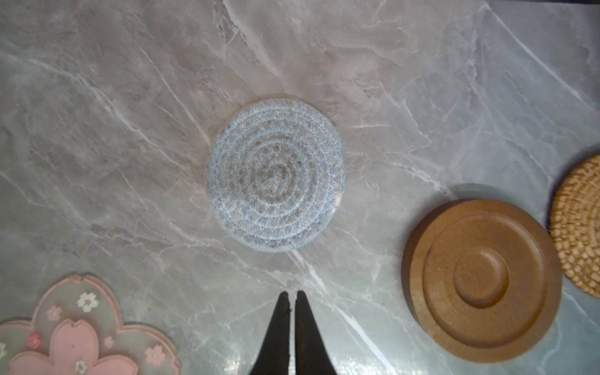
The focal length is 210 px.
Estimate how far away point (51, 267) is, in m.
0.16
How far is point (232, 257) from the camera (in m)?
0.16
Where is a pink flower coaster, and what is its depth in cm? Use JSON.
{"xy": [81, 337], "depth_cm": 15.8}
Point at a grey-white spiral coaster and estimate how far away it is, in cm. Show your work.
Pixel: (276, 175)
Edges: (206, 183), (345, 167)
Apparent size = √((345 - 206)² + (183 - 167)²) = 140 px
Real size ≈ 10.7 cm
Depth = focal length · real size / apparent size = 210 · 10.7 / 140 = 16.1 cm
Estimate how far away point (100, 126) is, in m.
0.16
